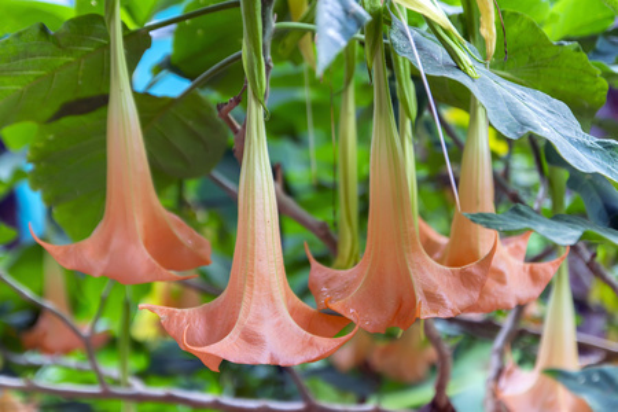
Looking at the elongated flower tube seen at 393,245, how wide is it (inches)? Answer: around 4.8 inches
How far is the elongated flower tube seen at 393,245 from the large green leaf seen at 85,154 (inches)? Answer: around 13.4 inches
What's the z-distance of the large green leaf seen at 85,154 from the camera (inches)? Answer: around 33.2 inches
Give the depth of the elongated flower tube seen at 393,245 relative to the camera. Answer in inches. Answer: around 24.9 inches
